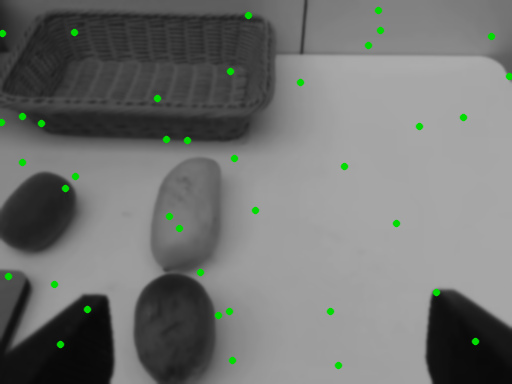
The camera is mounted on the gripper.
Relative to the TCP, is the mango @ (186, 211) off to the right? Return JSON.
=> {"result": false}
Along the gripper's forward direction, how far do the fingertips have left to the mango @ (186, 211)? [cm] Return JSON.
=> {"result_cm": 27.2}
